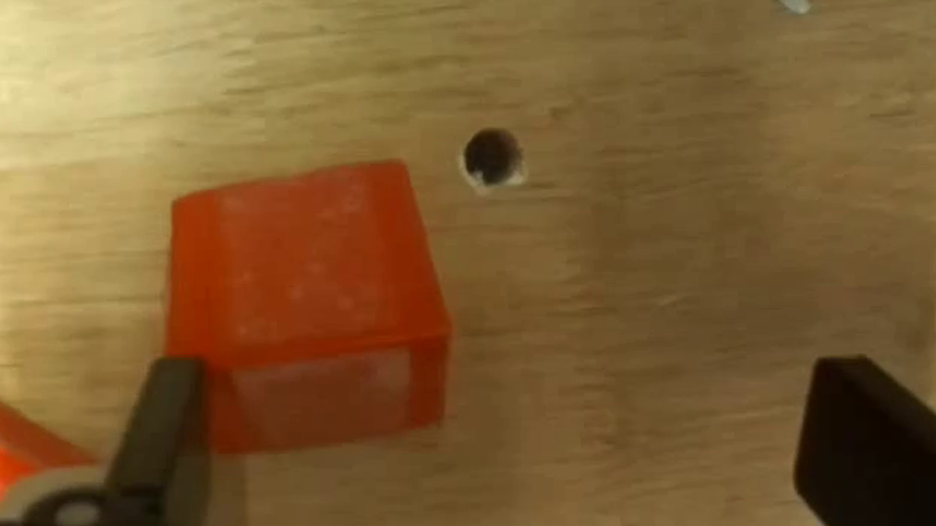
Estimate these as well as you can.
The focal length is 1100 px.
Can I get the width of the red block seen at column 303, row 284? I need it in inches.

1.6 in.

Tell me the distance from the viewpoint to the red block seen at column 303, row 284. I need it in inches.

6.4 in.

